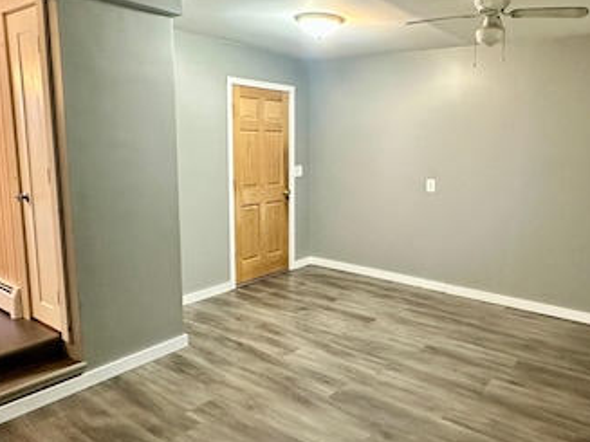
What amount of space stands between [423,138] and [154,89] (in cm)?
264

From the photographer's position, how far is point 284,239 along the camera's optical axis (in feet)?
18.2

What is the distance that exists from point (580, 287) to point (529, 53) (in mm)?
2087

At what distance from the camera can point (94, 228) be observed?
3.02m

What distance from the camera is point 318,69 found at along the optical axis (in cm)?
534

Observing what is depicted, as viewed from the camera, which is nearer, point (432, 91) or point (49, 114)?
point (49, 114)

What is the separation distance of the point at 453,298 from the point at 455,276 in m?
0.23

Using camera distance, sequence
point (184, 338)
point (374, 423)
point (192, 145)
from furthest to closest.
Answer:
point (192, 145) > point (184, 338) > point (374, 423)

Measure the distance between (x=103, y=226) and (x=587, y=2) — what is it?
3.36m

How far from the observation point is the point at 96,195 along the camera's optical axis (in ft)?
9.87

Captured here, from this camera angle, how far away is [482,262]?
433cm

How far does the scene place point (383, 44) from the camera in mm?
4296

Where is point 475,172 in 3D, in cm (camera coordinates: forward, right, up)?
(425, 175, 47)

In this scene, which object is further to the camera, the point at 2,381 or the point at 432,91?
the point at 432,91

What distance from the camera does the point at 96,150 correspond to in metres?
2.98

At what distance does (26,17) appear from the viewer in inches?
119

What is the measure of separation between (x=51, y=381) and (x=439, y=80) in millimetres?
3925

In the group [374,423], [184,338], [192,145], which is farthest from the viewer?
[192,145]

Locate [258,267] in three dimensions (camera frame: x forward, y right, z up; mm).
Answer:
(5279, -351, -510)

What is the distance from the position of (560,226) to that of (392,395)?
221cm

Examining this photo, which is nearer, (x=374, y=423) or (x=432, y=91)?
(x=374, y=423)

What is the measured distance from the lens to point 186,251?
451 cm

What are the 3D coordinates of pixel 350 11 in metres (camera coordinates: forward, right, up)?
(3.24, 0.42, 1.49)
